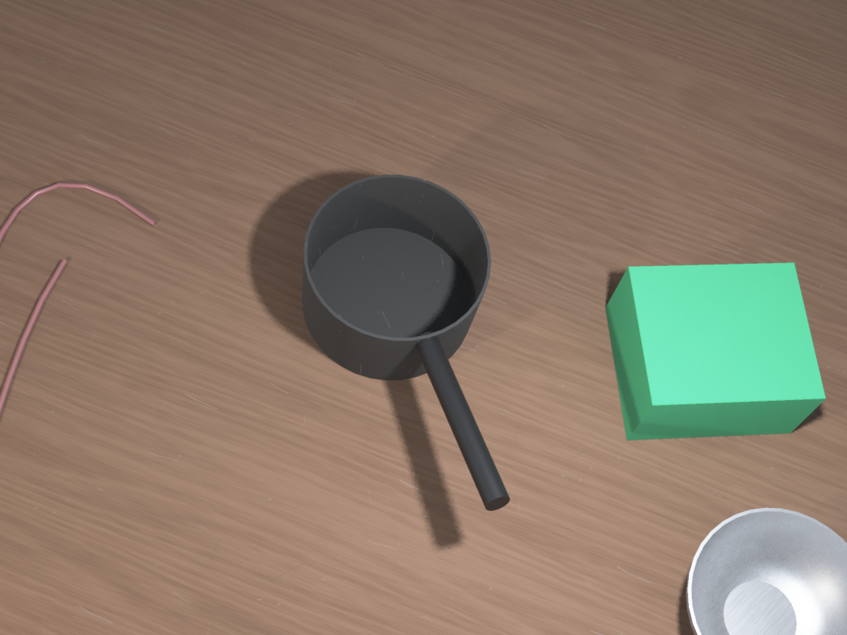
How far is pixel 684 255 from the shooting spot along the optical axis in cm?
137.1

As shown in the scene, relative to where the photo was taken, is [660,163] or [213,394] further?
[660,163]

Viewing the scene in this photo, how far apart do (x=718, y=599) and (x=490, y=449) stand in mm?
244

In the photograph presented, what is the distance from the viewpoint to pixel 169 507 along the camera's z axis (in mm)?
1194

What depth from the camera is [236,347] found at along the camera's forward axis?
4.158ft

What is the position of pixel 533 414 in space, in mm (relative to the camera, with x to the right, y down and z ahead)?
(103, 91, 1275)

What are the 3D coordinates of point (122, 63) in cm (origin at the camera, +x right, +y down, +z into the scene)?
(-30.8, -25.9, 138.8)

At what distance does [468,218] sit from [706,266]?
0.226 metres

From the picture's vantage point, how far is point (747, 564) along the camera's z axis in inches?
48.35

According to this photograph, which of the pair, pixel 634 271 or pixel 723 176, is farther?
pixel 723 176

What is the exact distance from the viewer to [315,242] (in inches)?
50.06

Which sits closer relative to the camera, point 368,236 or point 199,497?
point 199,497

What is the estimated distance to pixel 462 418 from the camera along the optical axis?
3.754 ft

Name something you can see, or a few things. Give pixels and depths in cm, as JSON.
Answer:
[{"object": "pot", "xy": [401, 288], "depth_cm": 131.1}]

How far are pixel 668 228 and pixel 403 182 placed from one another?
0.295 meters

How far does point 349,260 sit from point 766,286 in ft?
1.300

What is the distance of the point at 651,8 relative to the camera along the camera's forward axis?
150.4 cm

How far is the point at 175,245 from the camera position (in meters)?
1.306
